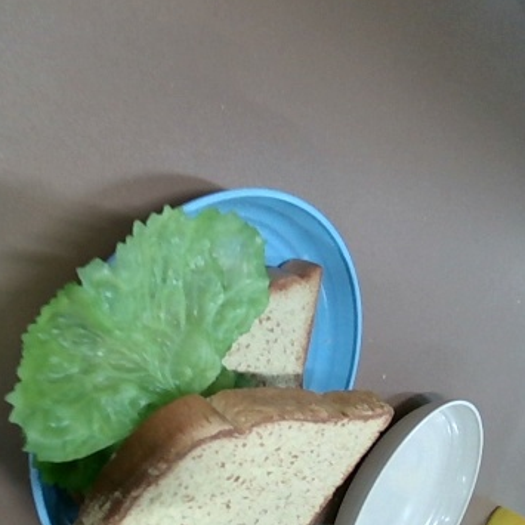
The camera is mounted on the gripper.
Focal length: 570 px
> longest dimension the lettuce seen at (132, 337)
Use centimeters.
Approx. 10.5 cm
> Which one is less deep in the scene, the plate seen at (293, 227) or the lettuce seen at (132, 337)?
The lettuce
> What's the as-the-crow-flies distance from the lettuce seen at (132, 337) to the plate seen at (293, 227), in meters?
Approx. 0.120 m
